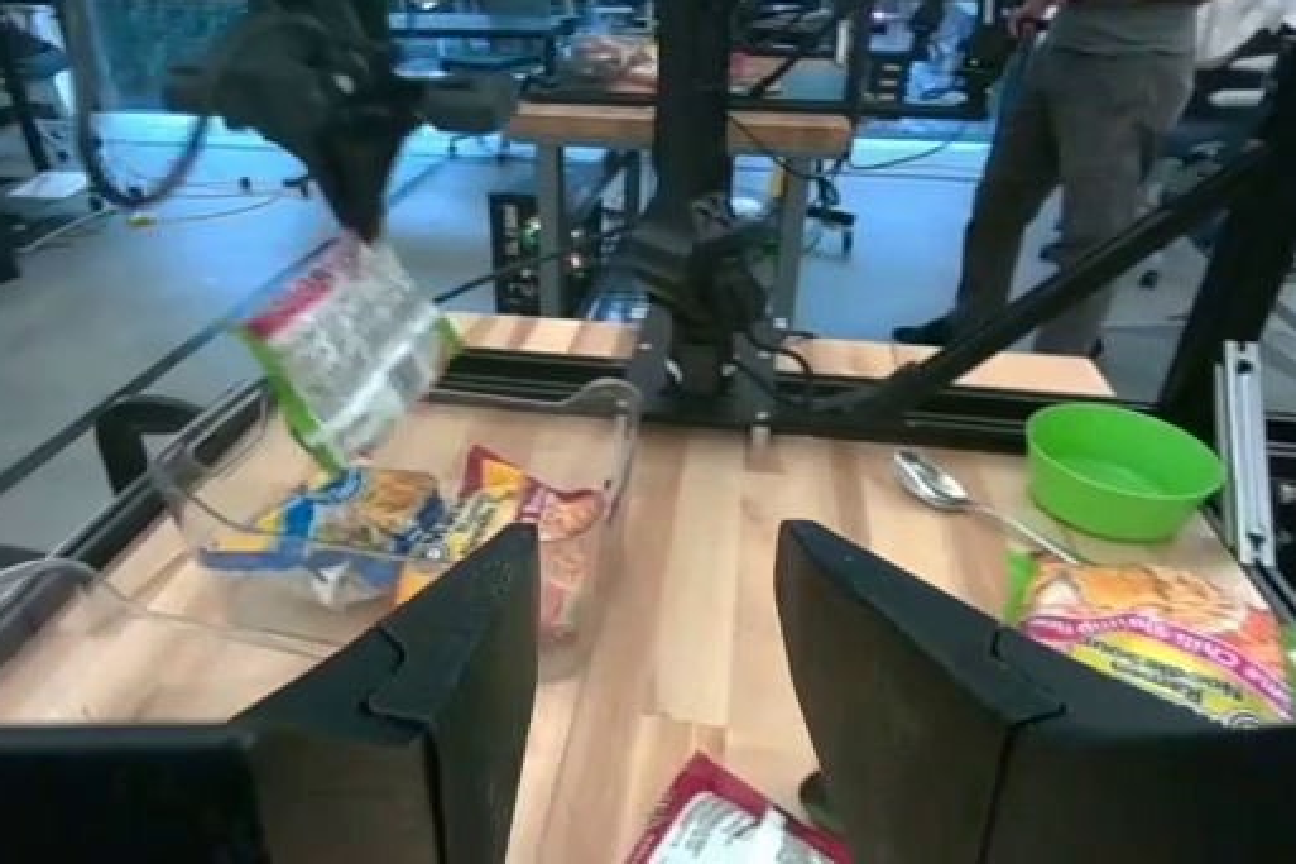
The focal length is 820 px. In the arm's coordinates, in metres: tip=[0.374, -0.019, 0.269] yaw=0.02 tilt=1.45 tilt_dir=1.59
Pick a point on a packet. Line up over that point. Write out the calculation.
Packet: pixel (344, 354)
Where the gripper would land: below the picture
Error right in the picture ≈ -0.149 m
Error up in the picture ≈ 0.321 m
Picture right, in the arm's axes = (cos(yaw), sin(yaw)) = (cos(0.02), sin(0.02)) = (1.000, 0.020)
Picture up, in the arm's axes = (-sin(yaw), cos(yaw)) = (-0.020, 1.000)
Move = error right × picture right + error up × picture up = -0.149 × (1.000, 0.020) + 0.321 × (-0.020, 1.000) = (-0.155, 0.318) m
New position = tip + move = (0.374, -0.019) + (-0.155, 0.318) = (0.219, 0.299) m
Distance to move = √((-0.155)² + 0.318²) = 0.354 m
Lined up already (within 0.02 m)? 0.354 ≥ 0.02, so no
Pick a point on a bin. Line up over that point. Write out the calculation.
Bin: pixel (390, 516)
Where the gripper would land: below the picture
Error right in the picture ≈ -0.138 m
Error up in the picture ≈ 0.323 m
Picture right, in the arm's axes = (cos(yaw), sin(yaw)) = (cos(0.02), sin(0.02)) = (1.000, 0.020)
Picture up, in the arm's axes = (-sin(yaw), cos(yaw)) = (-0.020, 1.000)
Move = error right × picture right + error up × picture up = -0.138 × (1.000, 0.020) + 0.323 × (-0.020, 1.000) = (-0.144, 0.320) m
New position = tip + move = (0.374, -0.019) + (-0.144, 0.320) = (0.230, 0.301) m
Distance to move = √((-0.144)² + 0.320²) = 0.351 m
Lined up already (within 0.02 m)? 0.351 ≥ 0.02, so no
